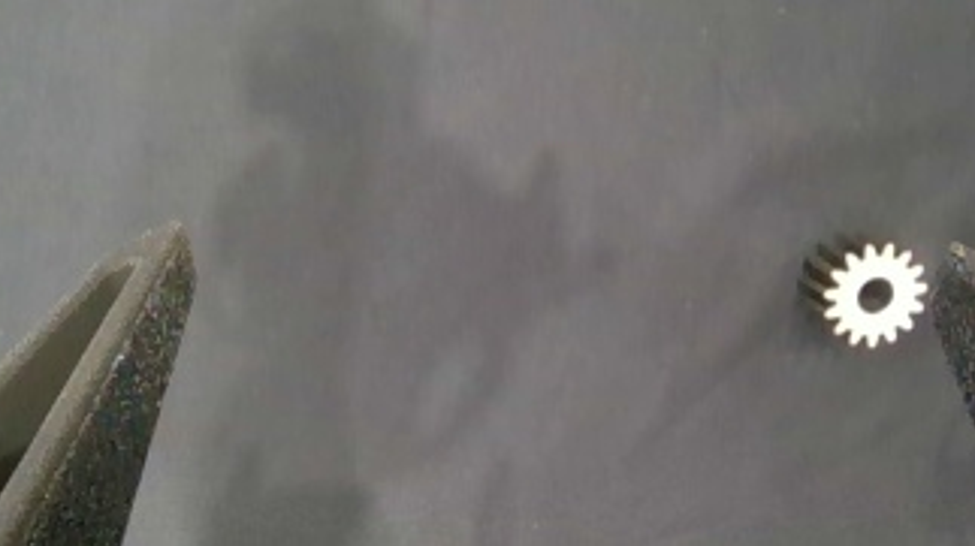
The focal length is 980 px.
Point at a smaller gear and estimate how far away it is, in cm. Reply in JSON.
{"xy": [861, 285], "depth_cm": 38.8}
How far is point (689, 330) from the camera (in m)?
0.40
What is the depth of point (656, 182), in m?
0.39
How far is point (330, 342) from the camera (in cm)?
38.9
